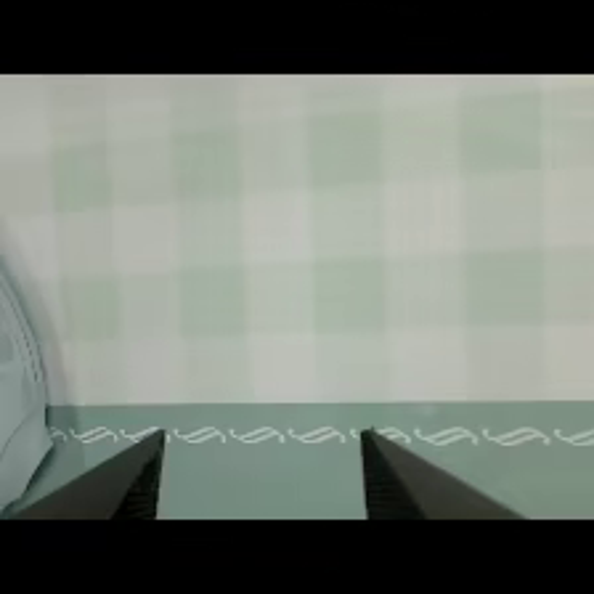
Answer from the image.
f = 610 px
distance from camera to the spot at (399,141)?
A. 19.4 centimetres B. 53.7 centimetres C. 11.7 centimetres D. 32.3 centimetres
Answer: D
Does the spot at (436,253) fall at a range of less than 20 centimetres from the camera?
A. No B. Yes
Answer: A
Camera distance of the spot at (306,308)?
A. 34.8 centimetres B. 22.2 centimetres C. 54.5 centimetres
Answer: A
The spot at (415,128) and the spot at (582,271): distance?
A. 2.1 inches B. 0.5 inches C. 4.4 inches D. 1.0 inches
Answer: C
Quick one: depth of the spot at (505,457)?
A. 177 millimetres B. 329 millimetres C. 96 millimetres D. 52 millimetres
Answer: B
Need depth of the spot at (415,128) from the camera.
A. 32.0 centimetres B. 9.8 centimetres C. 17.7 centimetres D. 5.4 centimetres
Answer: A
